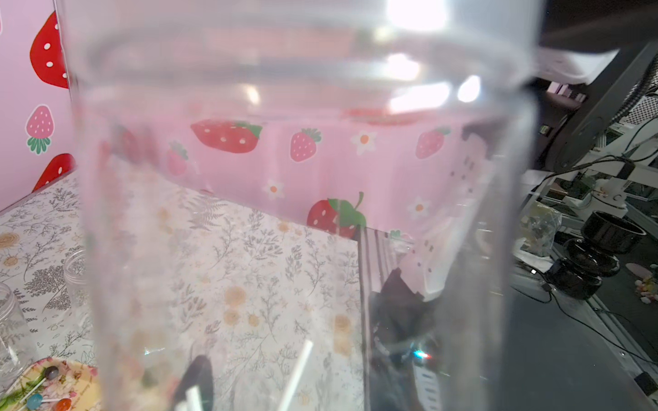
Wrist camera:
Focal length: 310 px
Q: Not the pixel distance, the real one: how far is the surface at (33, 51) from the surface at (58, 196) in millimeters? A rough figure will do. Just the number.
A: 272
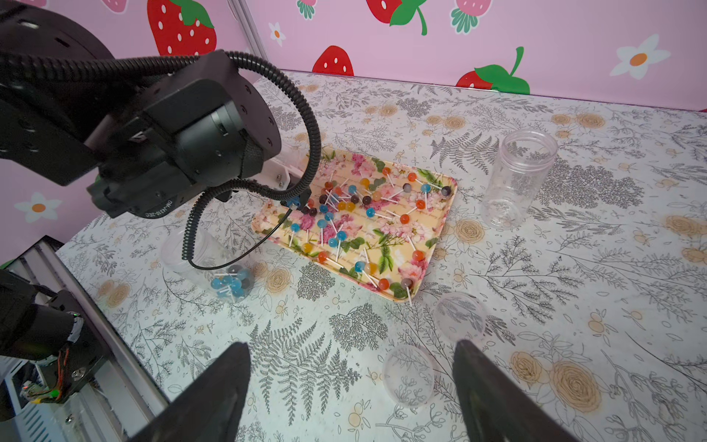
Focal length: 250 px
Q: Not the pixel distance, the real one: how far is the surface at (154, 265) from the surface at (503, 412) in millimeters? A rough figure will do. Just the number.
A: 547
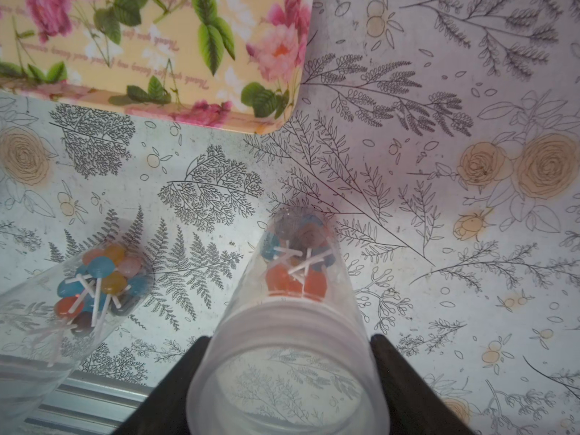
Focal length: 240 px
Q: Not the pixel distance, the real one: how far is the surface at (96, 199) from the surface at (141, 170) in millimeters? A rough figure will do. Just the number.
A: 45
